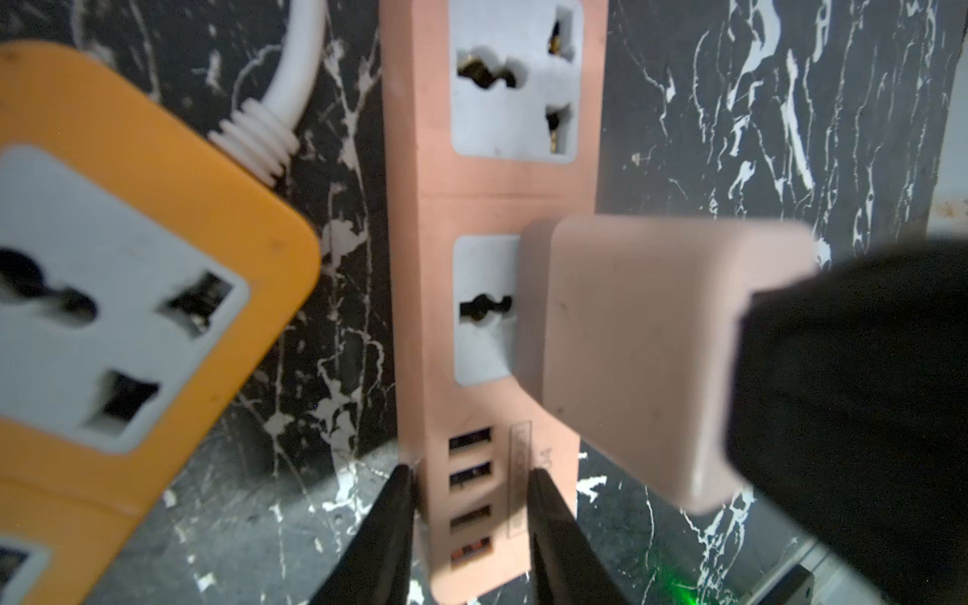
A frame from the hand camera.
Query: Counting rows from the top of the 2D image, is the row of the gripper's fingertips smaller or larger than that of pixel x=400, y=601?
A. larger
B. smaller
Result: B
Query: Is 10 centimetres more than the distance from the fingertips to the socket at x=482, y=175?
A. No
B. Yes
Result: B
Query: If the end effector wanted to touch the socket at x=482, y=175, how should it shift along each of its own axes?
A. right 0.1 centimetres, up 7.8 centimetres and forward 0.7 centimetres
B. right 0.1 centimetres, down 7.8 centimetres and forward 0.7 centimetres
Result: A
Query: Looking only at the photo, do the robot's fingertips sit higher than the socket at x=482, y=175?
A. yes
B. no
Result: B
